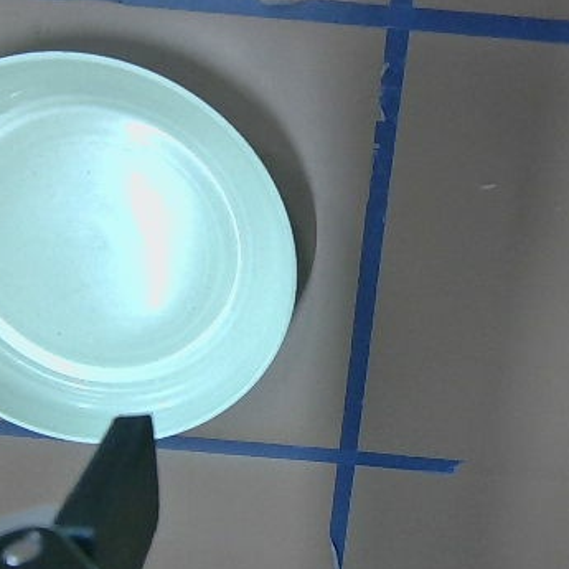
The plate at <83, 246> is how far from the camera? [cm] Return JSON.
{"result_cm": 37.3}
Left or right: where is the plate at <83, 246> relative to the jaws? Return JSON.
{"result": "left"}
